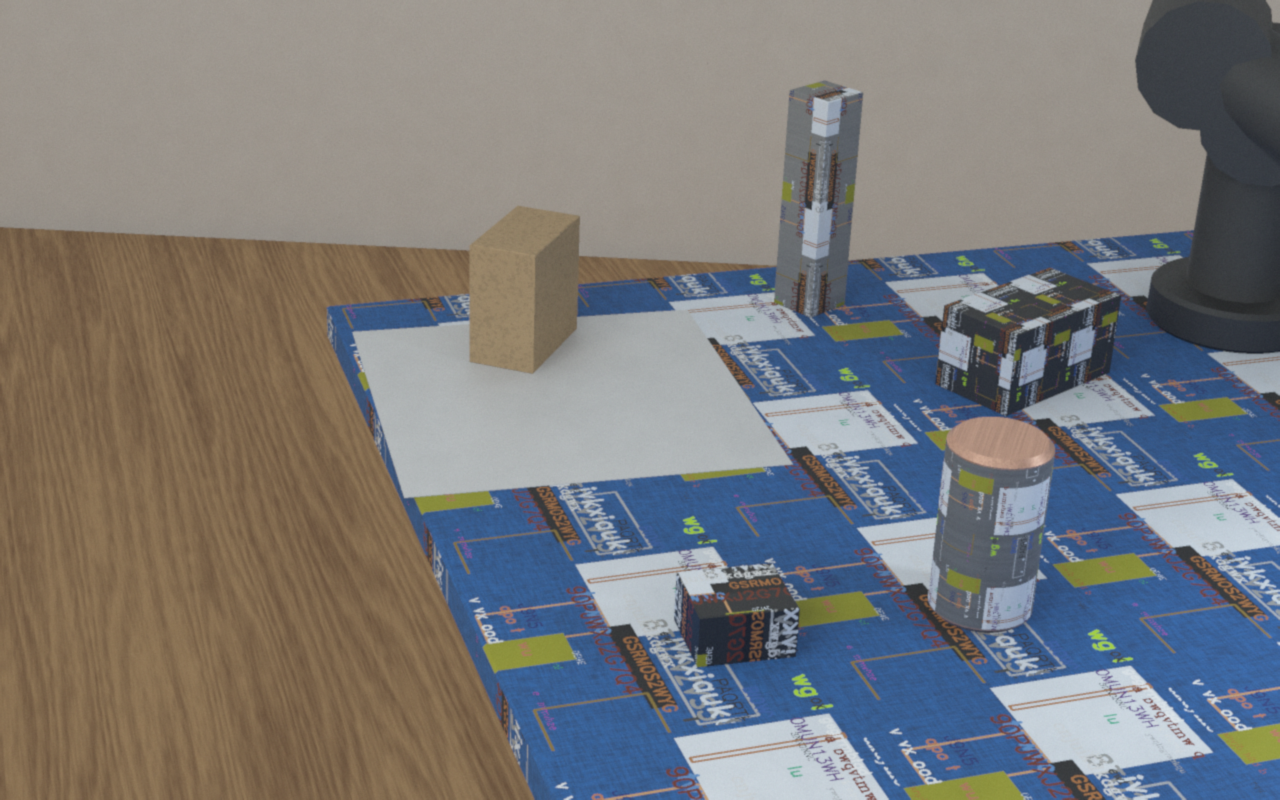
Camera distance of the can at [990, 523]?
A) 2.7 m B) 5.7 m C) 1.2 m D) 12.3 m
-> C
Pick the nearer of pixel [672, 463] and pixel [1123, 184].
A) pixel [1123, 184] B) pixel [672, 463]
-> B
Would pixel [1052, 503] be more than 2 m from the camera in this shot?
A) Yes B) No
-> B
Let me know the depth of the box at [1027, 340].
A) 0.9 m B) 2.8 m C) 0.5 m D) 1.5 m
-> D
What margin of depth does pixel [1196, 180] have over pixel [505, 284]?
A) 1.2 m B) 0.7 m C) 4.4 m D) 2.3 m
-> D
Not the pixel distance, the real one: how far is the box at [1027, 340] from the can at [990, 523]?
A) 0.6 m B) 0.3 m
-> B
